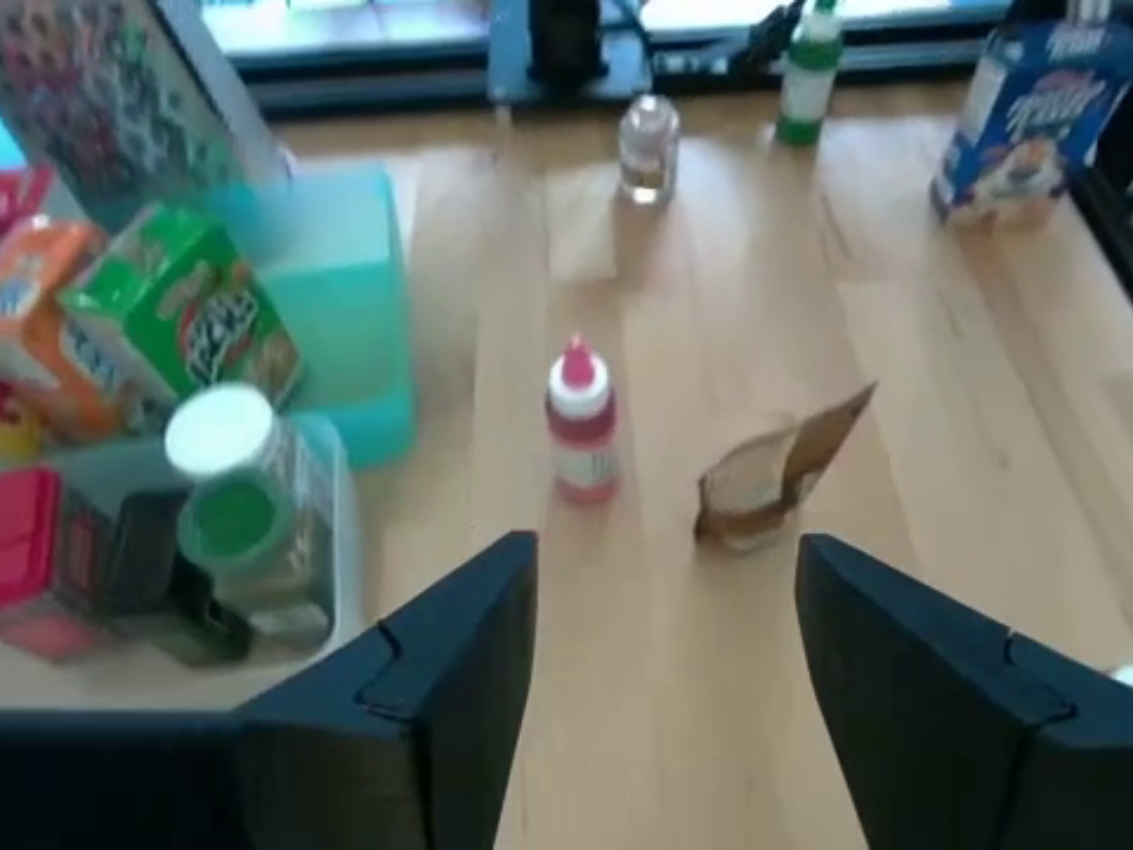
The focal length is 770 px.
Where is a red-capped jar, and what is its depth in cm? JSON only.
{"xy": [24, 534], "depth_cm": 32.5}
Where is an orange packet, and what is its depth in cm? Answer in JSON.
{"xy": [8, 322], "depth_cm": 33.3}
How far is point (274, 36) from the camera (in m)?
0.66
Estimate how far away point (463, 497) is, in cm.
42.6
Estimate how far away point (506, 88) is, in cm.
59.0
